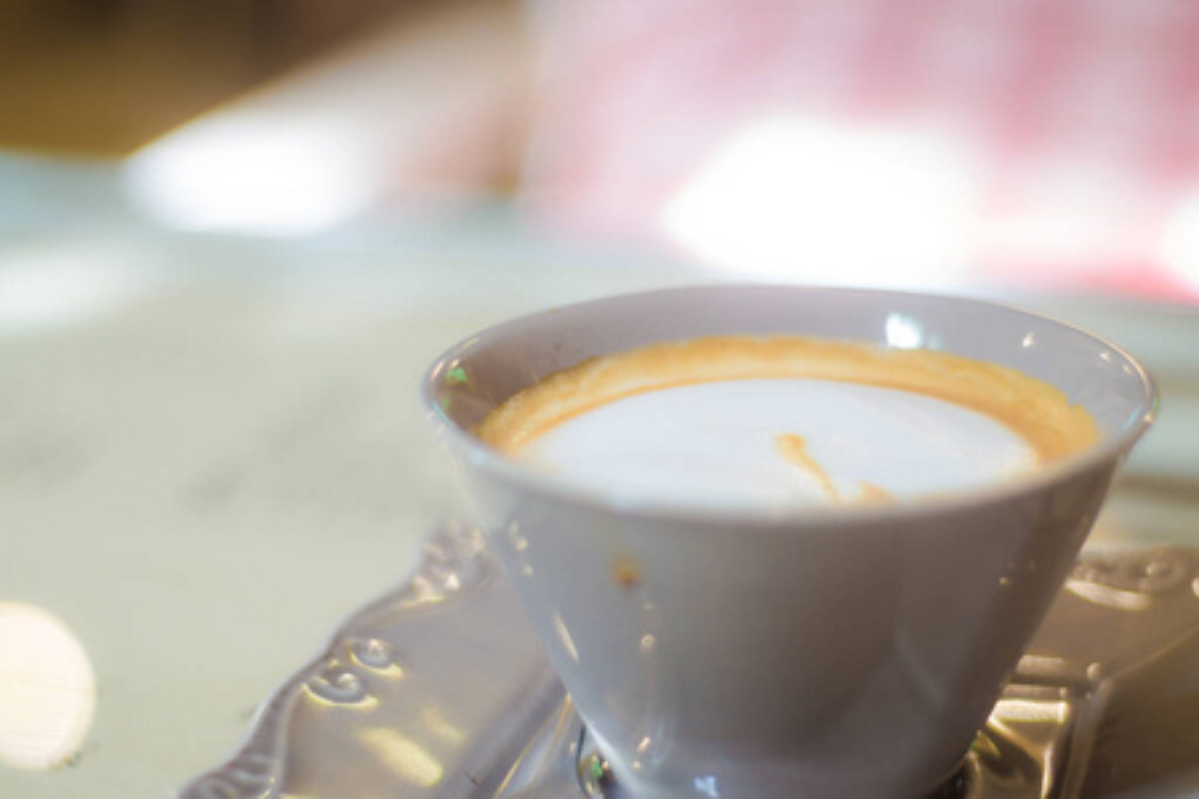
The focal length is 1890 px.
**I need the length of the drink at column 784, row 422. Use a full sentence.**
Taking its longest dimension, the drink at column 784, row 422 measures about 8.5 centimeters.

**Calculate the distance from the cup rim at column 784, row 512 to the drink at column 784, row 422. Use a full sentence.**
A string stretched from the cup rim at column 784, row 512 to the drink at column 784, row 422 would measure 5.8 centimeters.

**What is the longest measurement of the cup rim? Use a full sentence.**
The maximum extent of the cup rim is roughly 8.2 centimeters.

